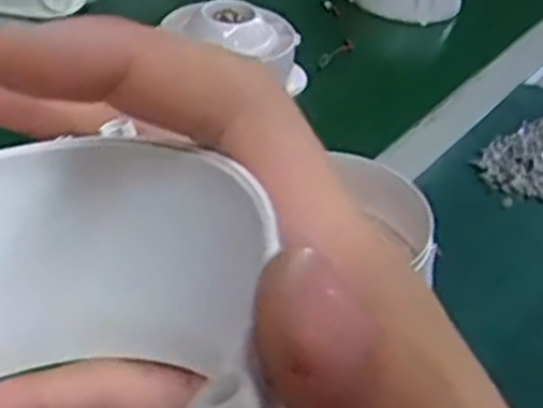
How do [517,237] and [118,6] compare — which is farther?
[118,6]

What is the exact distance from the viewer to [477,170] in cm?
72.3

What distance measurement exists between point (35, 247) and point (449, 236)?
1.639 ft

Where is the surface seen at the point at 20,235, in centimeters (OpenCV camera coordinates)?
(-5.5, 0.7, 18.3)

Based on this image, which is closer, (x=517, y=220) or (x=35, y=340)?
(x=35, y=340)

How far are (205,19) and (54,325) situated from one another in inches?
24.67

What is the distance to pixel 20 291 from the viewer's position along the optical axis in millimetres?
186

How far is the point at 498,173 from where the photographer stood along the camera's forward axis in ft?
2.30

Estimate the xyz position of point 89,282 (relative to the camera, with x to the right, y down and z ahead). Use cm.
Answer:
(-4.1, 1.8, 18.8)

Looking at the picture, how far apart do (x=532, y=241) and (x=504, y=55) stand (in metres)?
0.36

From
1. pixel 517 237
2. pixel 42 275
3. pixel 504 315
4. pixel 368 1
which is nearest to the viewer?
pixel 42 275

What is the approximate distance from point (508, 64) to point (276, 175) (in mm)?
884

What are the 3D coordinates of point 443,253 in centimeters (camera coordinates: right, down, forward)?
(12.8, 3.7, 63.5)

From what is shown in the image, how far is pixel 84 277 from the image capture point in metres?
0.19

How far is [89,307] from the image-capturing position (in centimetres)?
18.9

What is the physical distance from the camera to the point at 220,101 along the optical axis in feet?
0.46

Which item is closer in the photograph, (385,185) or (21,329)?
(21,329)

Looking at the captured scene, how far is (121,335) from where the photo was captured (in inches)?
7.54

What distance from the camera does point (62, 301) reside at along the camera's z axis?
0.19 meters

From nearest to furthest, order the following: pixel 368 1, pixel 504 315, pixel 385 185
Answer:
pixel 385 185
pixel 504 315
pixel 368 1

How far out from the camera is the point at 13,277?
0.608ft

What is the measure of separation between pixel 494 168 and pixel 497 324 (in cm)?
16.3

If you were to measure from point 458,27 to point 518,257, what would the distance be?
0.41m
